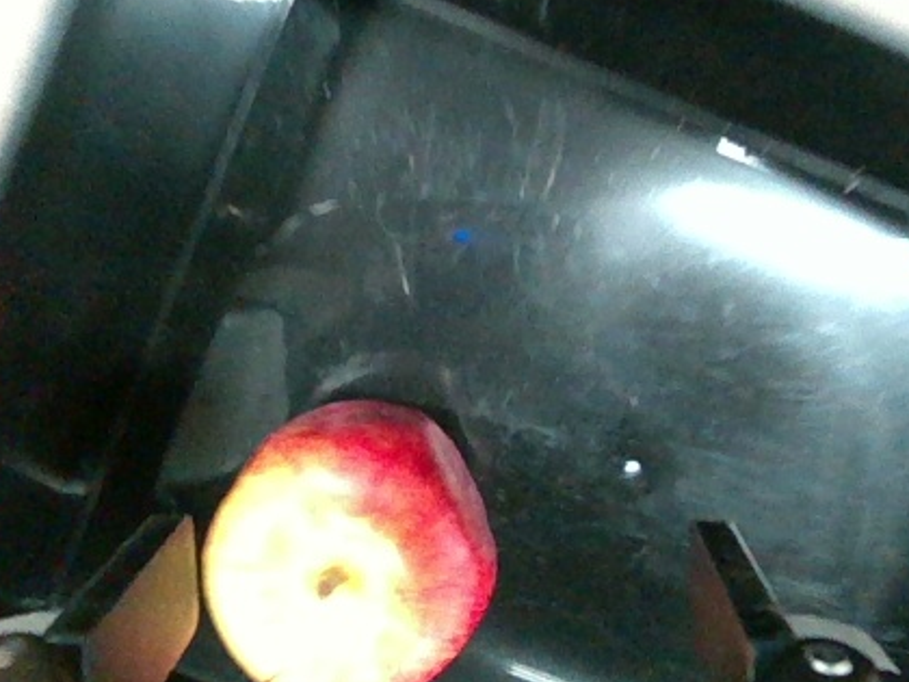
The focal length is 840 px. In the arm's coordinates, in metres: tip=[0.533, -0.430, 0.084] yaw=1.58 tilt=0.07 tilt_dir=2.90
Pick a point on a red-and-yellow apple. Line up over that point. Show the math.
Red-and-yellow apple: pixel (347, 555)
Where the gripper would land: (447, 520)
Error right in the image: about -0.023 m
Error up in the image: about -0.006 m
Image right, in the arm's axes = (cos(yaw), sin(yaw)) = (cos(1.58), sin(1.58)) = (-0.009, 1.000)
Image up, in the arm's axes = (-sin(yaw), cos(yaw)) = (-1.000, -0.009)
Move = error right * image right + error up * image up = -0.023 * (-0.009, 1.000) + (-0.006) * (-1.000, -0.009) = (0.006, -0.023) m
Target = tip + move = (0.533, -0.430) + (0.006, -0.023) = (0.539, -0.453) m
Length of the move = sqrt(0.006^2 + (-0.023)^2) = 0.024 m
Lined up before the move (within 0.02 m)? 0.024 >= 0.02, so no
